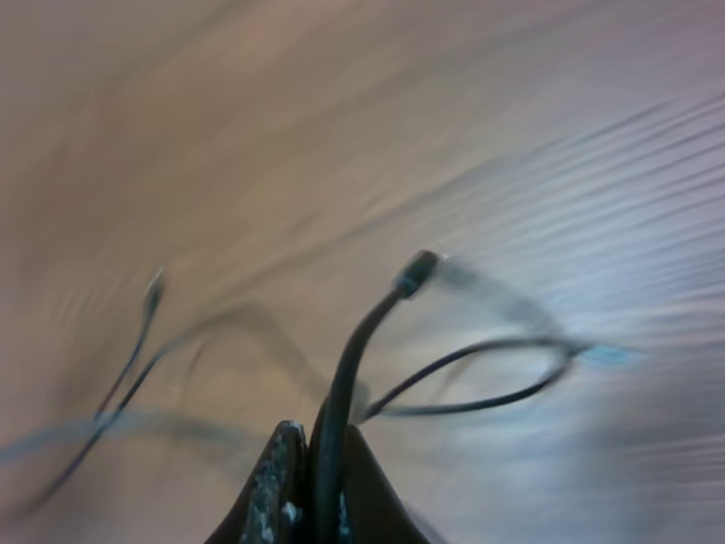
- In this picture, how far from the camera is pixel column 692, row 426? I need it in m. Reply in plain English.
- The estimated depth of pixel column 692, row 426 from the camera is 0.295 m.
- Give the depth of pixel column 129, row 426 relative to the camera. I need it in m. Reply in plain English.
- Pixel column 129, row 426 appears at a camera distance of 0.486 m.
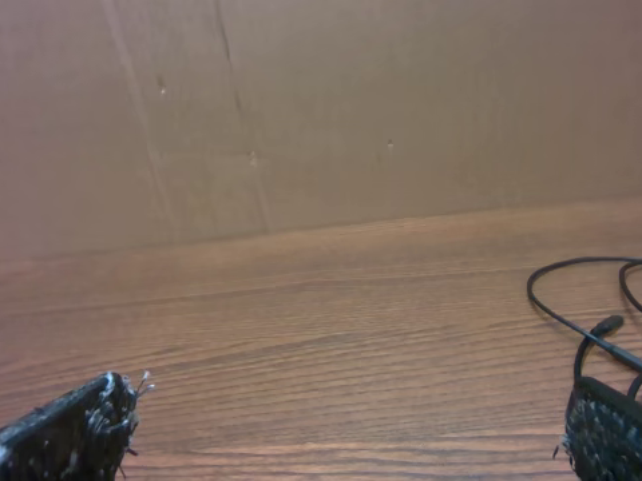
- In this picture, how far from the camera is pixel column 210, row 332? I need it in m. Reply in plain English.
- The estimated depth of pixel column 210, row 332 from the camera is 0.455 m.
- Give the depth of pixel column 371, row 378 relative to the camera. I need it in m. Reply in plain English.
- Pixel column 371, row 378 appears at a camera distance of 0.353 m.
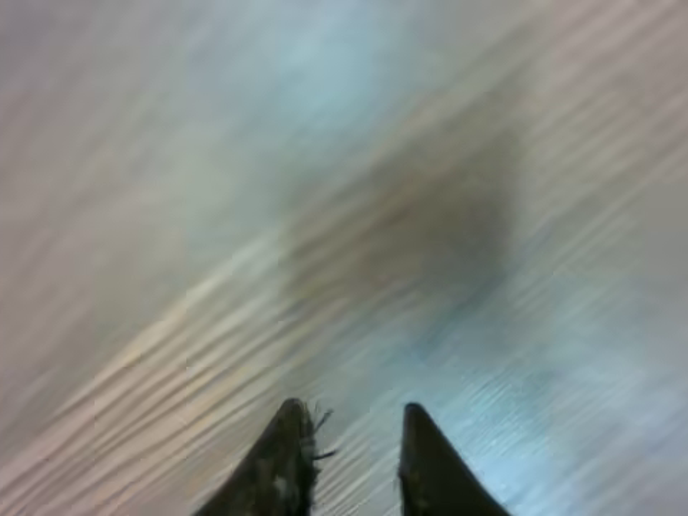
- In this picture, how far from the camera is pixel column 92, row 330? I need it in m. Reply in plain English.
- The estimated depth of pixel column 92, row 330 from the camera is 0.196 m.
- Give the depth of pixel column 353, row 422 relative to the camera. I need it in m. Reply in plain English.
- Pixel column 353, row 422 appears at a camera distance of 0.200 m.
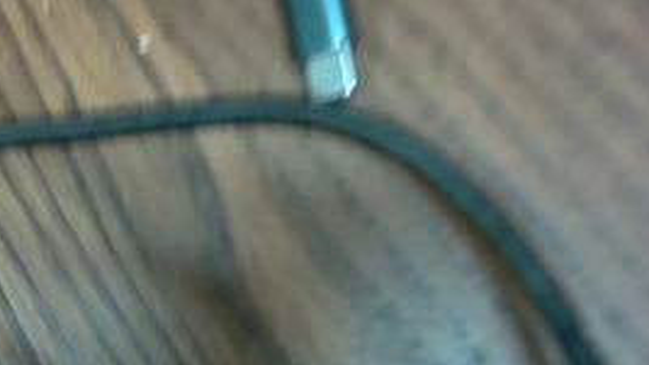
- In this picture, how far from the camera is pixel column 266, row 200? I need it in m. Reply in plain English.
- The estimated depth of pixel column 266, row 200 from the camera is 0.132 m.
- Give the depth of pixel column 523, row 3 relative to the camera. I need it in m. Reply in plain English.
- Pixel column 523, row 3 appears at a camera distance of 0.143 m.
